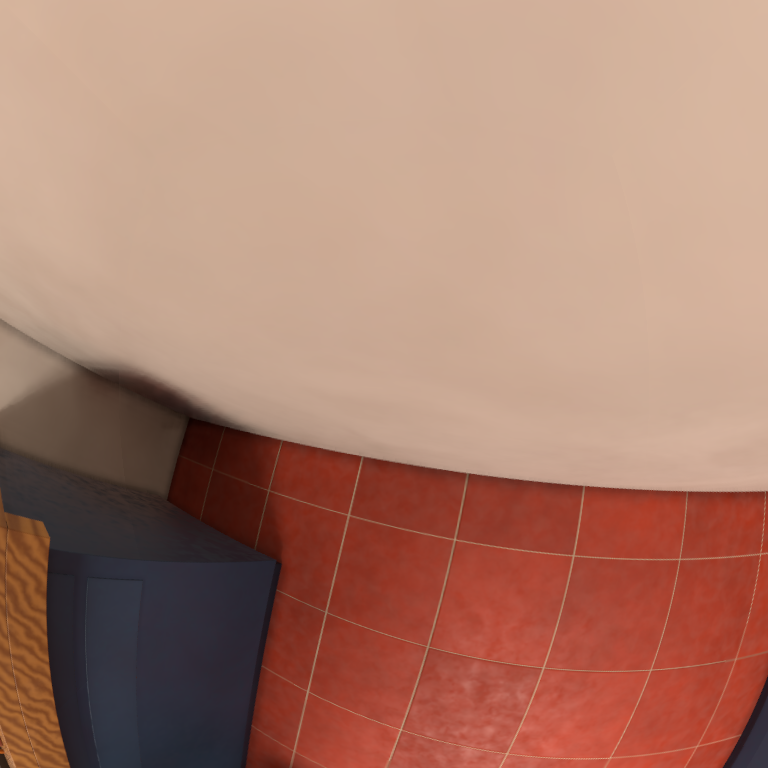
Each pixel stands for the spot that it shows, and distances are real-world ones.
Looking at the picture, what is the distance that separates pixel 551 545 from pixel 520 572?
0.108 metres

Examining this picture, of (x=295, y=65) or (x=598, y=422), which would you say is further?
(x=598, y=422)

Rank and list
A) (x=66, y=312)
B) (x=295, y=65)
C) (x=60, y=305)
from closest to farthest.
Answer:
(x=295, y=65), (x=60, y=305), (x=66, y=312)

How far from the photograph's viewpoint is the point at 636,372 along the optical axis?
0.645ft

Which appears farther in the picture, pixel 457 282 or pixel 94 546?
pixel 94 546

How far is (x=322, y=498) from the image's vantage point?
1.026 m

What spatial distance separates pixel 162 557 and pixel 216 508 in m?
0.599

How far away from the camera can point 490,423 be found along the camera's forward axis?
1.292 feet

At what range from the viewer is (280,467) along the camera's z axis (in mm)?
1128

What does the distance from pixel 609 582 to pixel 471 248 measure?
937 mm

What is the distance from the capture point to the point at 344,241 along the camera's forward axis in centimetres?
15.5

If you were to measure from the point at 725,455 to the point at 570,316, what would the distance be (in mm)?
448

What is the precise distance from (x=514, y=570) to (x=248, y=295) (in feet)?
2.886

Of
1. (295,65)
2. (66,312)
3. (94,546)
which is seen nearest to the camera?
(295,65)

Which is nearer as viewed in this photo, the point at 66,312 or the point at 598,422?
the point at 598,422

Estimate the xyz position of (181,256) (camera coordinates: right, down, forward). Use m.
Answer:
(-0.136, -0.086, 0.188)

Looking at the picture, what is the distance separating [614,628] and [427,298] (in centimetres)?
98.0

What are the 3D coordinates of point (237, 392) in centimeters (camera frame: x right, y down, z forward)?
(-26.0, 1.5, 56.1)

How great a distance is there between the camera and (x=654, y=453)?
0.369 meters

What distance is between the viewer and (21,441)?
2.202 feet

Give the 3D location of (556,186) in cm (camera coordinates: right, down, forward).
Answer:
(6.2, -7.1, 9.6)

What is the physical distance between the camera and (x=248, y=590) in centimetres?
81.7

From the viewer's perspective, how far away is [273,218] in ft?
0.479
